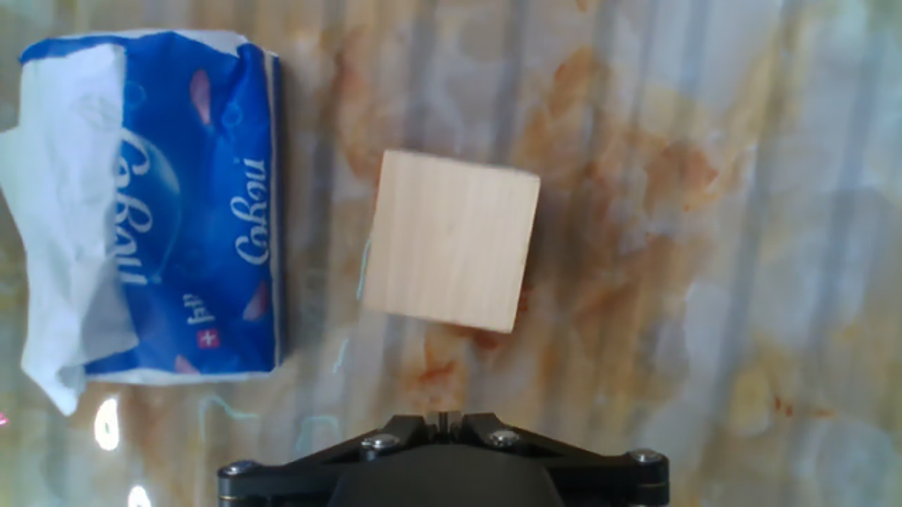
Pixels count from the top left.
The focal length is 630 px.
Assuming the axes x forward, y left, z up, what is the location of the tissue pack in inches relative to the camera?
(10.1, 4.4, 0.5)
